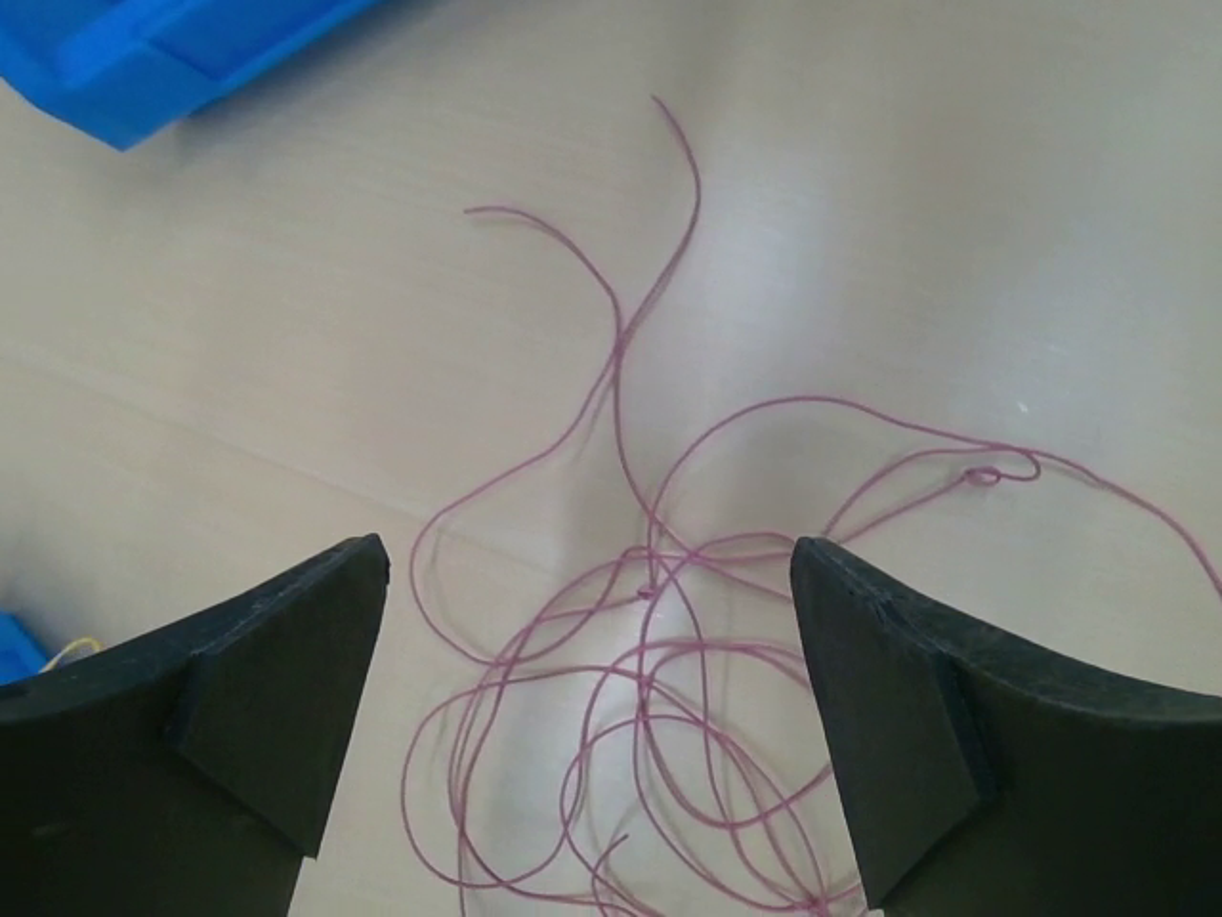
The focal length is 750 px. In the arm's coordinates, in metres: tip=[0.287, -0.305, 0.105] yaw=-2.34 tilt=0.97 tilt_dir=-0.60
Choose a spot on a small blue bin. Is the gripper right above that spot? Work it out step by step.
Small blue bin: at (23, 658)
Spot straight below the gripper: (667, 535)
Error right in the image ~ -0.218 m
Error up in the image ~ -0.042 m
Image right, in the arm's axes = (cos(yaw), sin(yaw)) = (cos(-2.34), sin(-2.34)) = (-0.696, -0.718)
Image up, in the arm's axes = (-sin(yaw), cos(yaw)) = (0.718, -0.696)
Move = error right * image right + error up * image up = -0.218 * (-0.696, -0.718) + (-0.042) * (0.718, -0.696) = (0.122, 0.186) m
Goal = tip + move = (0.287, -0.305) + (0.122, 0.186) = (0.409, -0.119) m
Distance to move = sqrt(0.122**2 + 0.186**2) = 0.222 m
Lined up (within 0.02 m)? 0.222 >= 0.02, so no
